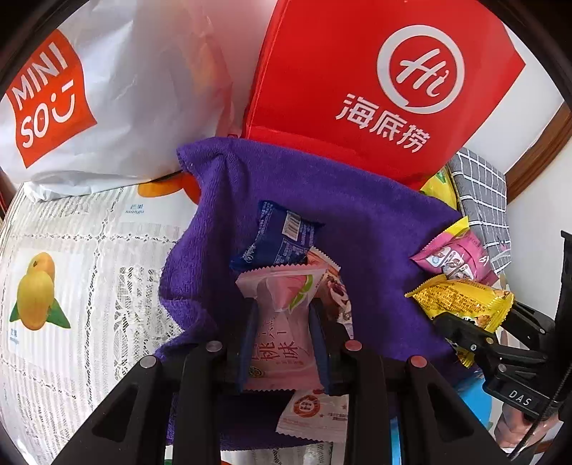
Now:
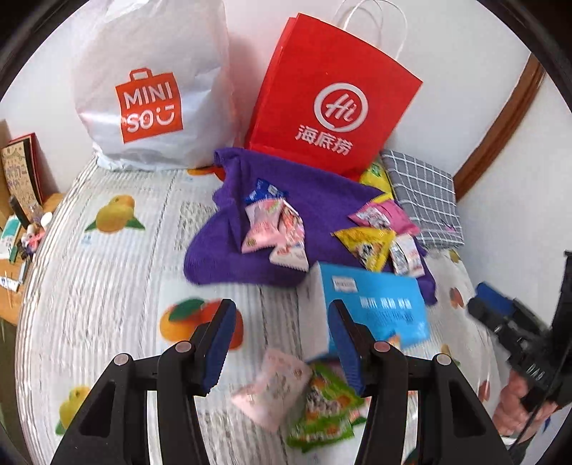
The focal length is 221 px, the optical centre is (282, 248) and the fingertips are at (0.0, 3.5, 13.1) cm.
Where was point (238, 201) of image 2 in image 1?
[224, 263]
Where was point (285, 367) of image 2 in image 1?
out of view
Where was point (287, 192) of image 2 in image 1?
[318, 225]
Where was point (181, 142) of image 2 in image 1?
[102, 146]
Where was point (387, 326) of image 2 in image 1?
out of view
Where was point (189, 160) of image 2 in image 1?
[132, 171]
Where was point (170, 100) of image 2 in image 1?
[65, 72]
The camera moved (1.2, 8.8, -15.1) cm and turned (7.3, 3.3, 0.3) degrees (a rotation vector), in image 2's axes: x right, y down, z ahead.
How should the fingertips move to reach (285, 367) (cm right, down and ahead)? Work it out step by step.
In image 1: out of view, so can't triangulate
Depth ~ 18.1 cm
Right of the camera ~ 0.3 cm
Down from the camera ~ 10.8 cm
From the fingertips = (right, down, depth) - fingertips = (0.3, 10.8, 18.1) - (0.0, 3.5, 13.1) = (0.3, 7.3, 5.0) cm
Between the fingers? no
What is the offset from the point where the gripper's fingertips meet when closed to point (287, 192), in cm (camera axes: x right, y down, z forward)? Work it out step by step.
In image 1: (318, 225)
Lens distortion: small
Corrected for the turn = (318, 225) rotated by (-7.3, -3.3, -0.3) degrees = (305, 253)
Disparity in y = 253 - 192 = 61 px
Pixels from centre = 253 - 248 = 5 px
Depth = (focal length * move down - pixels from centre * move ahead) / disparity = (221 * 8.8 - 5 * (-15.1)) / 61 = (1944.8 - (-75.5)) / 61 = 2020.3 / 61 = 33.1 cm
Right of the camera ~ 0.8 cm
Down from the camera ~ -8.6 cm
From the fingertips = (right, down, depth) - fingertips = (0.8, -8.6, 33.1) - (0.0, 3.5, 13.1) = (0.8, -12.1, 20.0) cm
Between the fingers? no
